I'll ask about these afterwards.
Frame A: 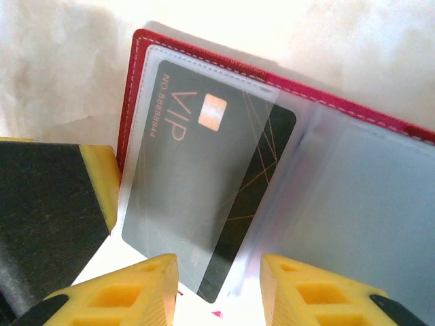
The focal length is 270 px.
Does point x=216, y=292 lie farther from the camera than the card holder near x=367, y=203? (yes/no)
yes
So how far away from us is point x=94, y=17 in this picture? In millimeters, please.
123
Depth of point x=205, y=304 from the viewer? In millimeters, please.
128
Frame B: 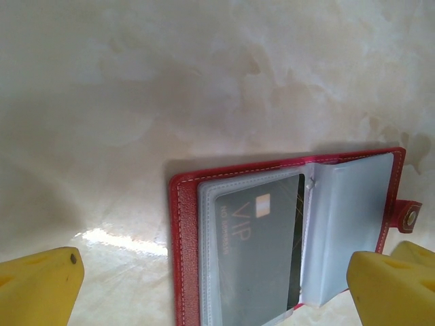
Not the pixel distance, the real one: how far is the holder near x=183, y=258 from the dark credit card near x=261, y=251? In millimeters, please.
40
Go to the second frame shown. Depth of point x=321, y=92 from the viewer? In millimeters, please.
143
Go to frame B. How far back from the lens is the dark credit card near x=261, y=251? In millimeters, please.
136
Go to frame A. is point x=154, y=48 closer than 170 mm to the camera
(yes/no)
yes
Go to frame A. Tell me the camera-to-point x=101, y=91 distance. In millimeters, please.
131
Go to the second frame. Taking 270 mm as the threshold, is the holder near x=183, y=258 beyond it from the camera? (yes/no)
no
